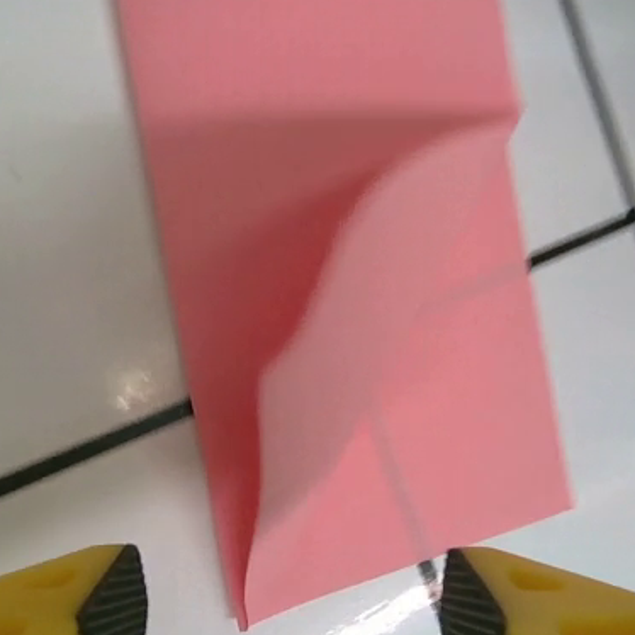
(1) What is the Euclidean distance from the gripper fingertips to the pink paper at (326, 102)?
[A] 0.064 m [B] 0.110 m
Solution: B
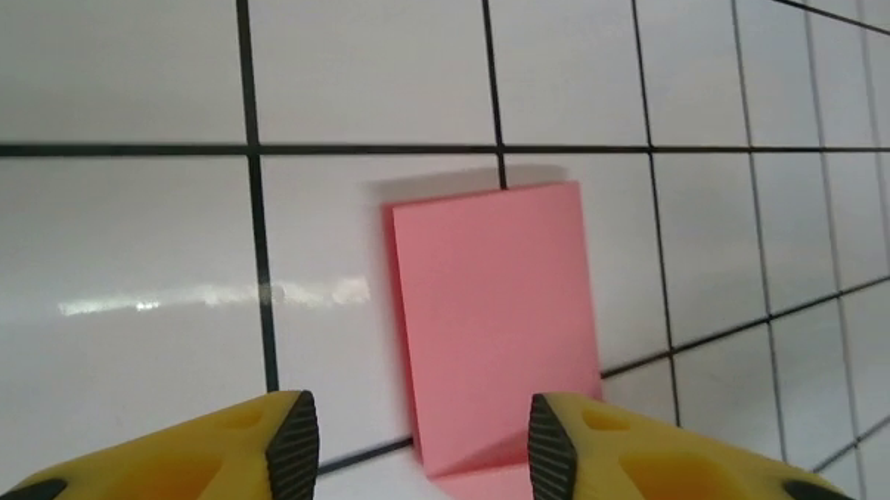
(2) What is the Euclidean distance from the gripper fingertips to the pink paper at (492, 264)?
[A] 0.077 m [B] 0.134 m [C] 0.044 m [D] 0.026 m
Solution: B
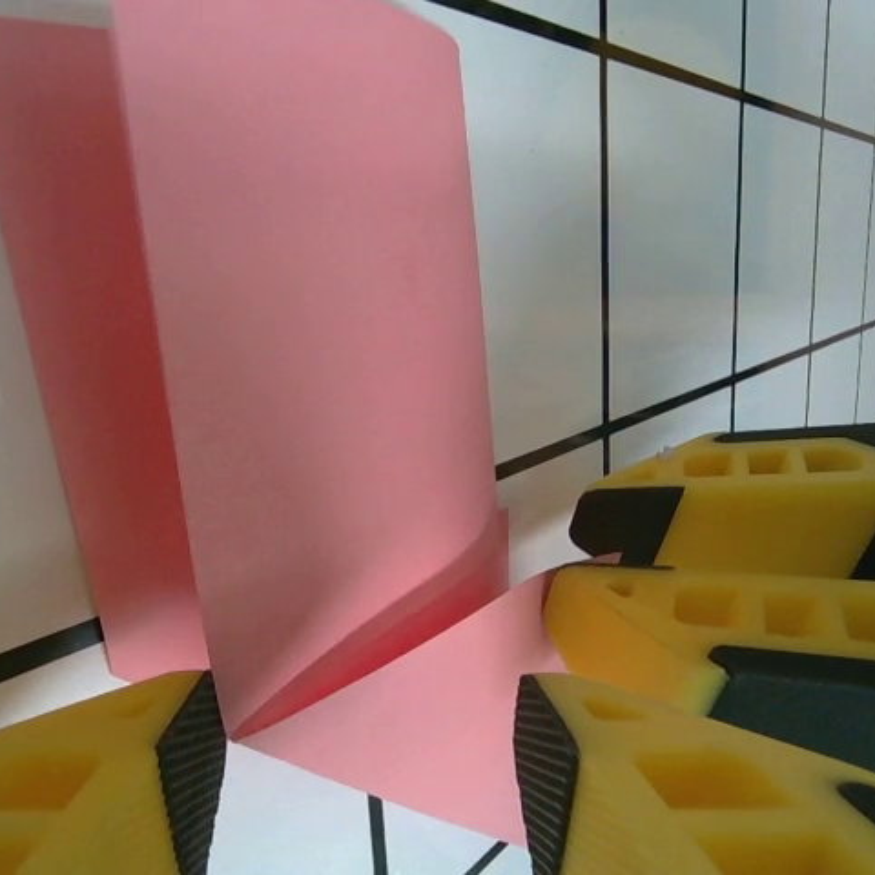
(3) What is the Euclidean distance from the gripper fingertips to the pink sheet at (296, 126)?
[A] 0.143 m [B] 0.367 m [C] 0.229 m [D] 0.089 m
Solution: D
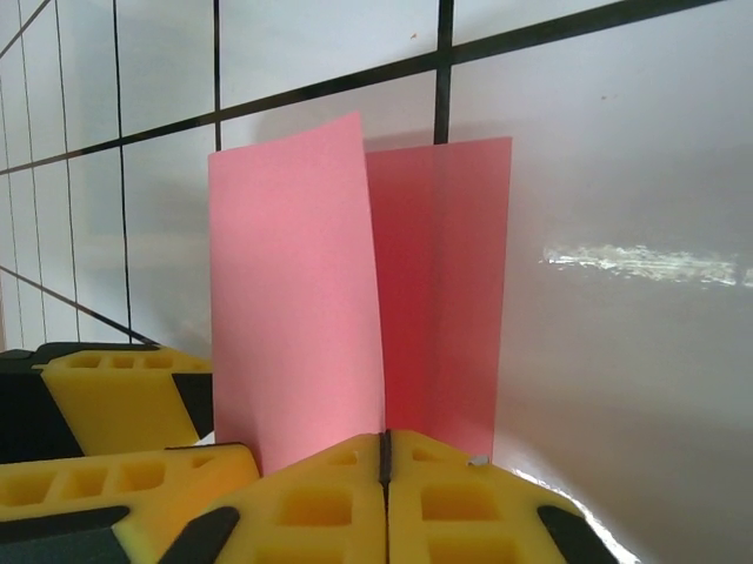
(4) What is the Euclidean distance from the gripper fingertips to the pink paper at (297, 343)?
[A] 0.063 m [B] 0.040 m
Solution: B
